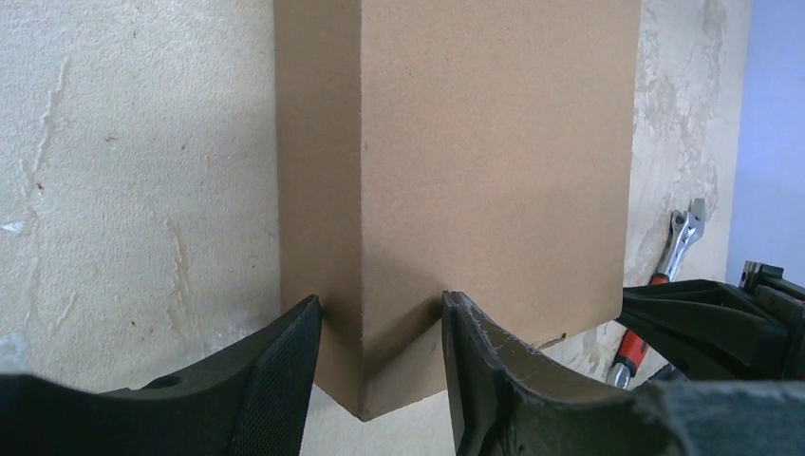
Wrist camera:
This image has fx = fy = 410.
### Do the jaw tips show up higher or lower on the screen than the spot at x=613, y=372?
The jaw tips are higher in the photo.

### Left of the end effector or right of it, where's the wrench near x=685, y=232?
Right, as far as I can tell.

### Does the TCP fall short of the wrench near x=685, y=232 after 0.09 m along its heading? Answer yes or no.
Yes.

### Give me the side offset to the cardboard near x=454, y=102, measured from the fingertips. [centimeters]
From here, 2.4 cm right.

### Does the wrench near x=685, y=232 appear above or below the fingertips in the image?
The wrench near x=685, y=232 appears above the fingertips in the image.

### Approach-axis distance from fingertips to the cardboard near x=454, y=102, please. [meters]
Approx. 0.049 m.

